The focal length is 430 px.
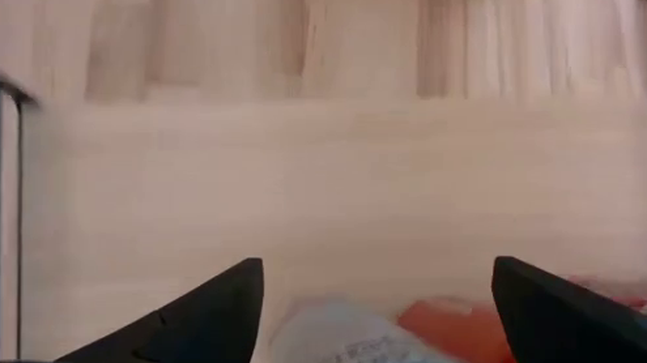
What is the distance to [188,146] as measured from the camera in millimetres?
232

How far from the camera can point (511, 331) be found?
0.09 metres

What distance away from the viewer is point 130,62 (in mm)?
381

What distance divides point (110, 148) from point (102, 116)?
0.057ft

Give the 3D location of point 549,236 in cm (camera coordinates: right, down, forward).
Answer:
(13.7, 3.4, 24.8)

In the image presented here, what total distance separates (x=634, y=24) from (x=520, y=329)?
52.0 centimetres

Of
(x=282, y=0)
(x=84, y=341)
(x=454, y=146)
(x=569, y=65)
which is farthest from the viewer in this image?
(x=569, y=65)

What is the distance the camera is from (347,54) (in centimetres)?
40.8

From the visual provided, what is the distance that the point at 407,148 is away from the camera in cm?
24.7

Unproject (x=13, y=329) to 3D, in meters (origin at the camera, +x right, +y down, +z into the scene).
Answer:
(-0.144, 0.069, 0.200)

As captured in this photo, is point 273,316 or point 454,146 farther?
point 454,146

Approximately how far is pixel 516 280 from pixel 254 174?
0.17 m

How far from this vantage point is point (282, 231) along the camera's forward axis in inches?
9.06

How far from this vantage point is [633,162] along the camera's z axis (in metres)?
0.27

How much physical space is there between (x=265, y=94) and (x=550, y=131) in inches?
9.39

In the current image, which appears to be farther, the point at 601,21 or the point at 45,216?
the point at 601,21

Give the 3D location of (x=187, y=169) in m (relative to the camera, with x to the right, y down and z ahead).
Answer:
(-0.072, -0.006, 0.230)

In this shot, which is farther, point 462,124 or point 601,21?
point 601,21

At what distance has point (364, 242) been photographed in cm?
23.5

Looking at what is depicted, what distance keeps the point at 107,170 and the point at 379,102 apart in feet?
0.50

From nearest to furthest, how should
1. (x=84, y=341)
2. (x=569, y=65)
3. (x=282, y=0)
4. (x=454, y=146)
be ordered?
(x=84, y=341) < (x=454, y=146) < (x=282, y=0) < (x=569, y=65)

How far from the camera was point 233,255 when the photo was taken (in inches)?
8.86

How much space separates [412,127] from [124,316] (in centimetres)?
18.5
